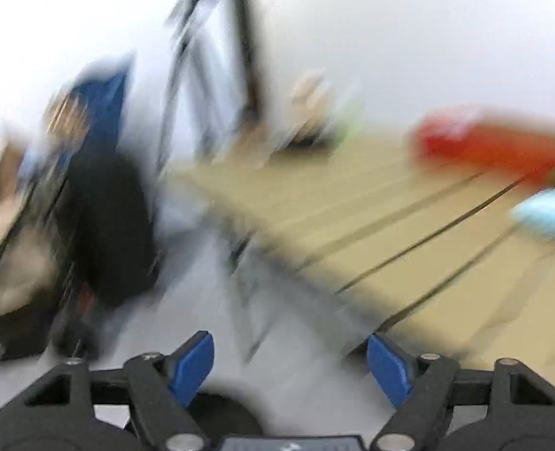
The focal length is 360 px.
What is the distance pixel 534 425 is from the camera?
48 millimetres

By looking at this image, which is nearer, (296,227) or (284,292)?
(296,227)

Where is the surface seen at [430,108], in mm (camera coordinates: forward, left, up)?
(1856, -867, 689)

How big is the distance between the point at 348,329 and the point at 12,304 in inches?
38.17

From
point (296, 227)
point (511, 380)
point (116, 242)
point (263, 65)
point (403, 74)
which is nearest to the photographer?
point (511, 380)

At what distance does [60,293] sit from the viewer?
0.834 meters

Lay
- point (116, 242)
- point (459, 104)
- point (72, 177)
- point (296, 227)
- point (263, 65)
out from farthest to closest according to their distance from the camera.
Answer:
point (263, 65), point (459, 104), point (116, 242), point (72, 177), point (296, 227)

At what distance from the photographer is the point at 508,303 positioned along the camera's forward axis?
249mm

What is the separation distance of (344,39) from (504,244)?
2322mm

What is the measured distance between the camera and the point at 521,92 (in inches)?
52.84

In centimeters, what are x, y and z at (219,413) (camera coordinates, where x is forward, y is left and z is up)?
(49.4, 9.3, -28.6)

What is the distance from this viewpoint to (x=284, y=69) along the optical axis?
9.631 feet

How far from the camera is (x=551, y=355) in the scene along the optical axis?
0.186m

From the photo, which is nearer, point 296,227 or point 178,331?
point 296,227

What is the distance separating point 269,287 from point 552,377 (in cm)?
107.9

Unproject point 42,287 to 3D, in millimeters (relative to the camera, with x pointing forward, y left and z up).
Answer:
(829, 655, -156)

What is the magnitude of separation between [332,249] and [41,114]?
131.8cm

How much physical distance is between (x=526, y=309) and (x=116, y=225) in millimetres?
1088

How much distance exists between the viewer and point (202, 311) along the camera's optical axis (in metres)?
1.141

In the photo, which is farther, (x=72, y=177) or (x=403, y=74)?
(x=403, y=74)

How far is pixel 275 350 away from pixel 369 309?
2.339ft

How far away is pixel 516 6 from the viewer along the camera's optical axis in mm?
1170

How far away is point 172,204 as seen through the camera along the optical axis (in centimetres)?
157.2
